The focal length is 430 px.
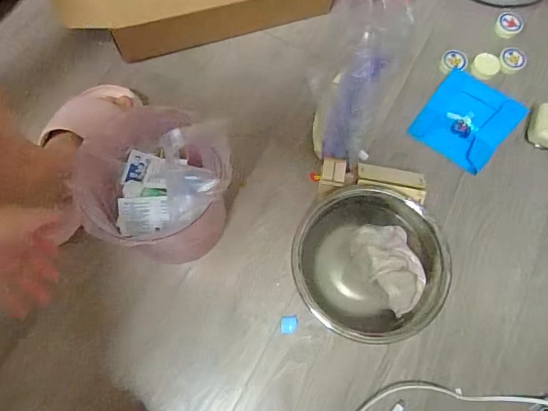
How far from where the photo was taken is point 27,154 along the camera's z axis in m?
0.55

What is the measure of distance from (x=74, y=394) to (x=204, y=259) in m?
0.24

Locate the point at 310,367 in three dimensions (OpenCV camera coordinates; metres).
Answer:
(0.049, 0.217, 0.578)

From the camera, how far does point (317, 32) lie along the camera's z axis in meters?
0.75

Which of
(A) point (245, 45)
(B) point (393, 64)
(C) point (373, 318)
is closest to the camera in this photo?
(C) point (373, 318)

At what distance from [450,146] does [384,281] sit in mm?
265

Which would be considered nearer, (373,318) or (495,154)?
(373,318)

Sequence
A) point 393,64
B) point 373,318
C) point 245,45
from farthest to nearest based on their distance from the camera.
point 245,45, point 393,64, point 373,318

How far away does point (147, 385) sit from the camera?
0.56m

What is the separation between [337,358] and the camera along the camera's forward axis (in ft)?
1.91

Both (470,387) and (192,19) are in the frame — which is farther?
(192,19)

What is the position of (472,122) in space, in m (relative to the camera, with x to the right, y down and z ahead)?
(0.315, -0.132, 0.688)

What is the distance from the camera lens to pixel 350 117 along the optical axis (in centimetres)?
62.8

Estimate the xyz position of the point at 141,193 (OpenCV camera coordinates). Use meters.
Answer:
(-0.166, -0.015, 0.544)

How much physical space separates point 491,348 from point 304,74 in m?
0.49

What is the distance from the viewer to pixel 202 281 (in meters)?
0.61

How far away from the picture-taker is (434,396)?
56.8 centimetres

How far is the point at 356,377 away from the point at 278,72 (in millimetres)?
479

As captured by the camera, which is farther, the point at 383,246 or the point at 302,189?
the point at 302,189

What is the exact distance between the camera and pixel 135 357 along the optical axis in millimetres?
578

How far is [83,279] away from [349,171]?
0.41m

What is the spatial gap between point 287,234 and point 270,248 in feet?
0.10

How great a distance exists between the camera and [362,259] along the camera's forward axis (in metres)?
0.58
